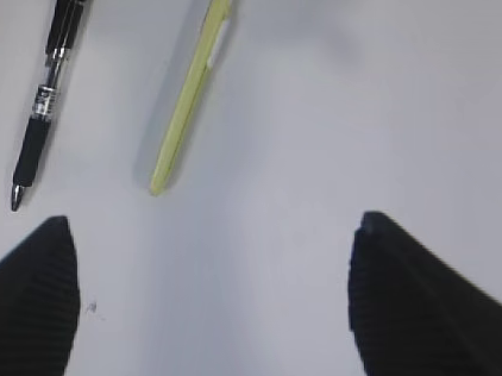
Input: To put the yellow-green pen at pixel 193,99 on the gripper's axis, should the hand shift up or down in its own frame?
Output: Down
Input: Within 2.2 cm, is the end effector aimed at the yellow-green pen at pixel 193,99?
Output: Nope
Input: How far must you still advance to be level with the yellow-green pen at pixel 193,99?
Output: Around 18.7 cm
